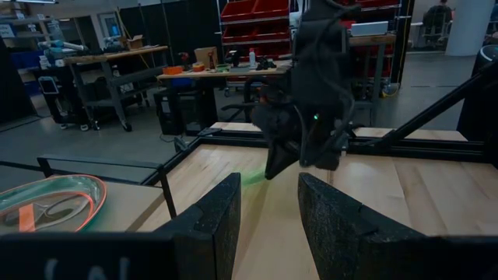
range to the orange-rimmed plate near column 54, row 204	11.0in
the orange-rimmed plate side-to-side offset from the fingertips	left: 9.1in
the orange-rimmed plate vertical misalignment, end effector frame	down: 4.2in
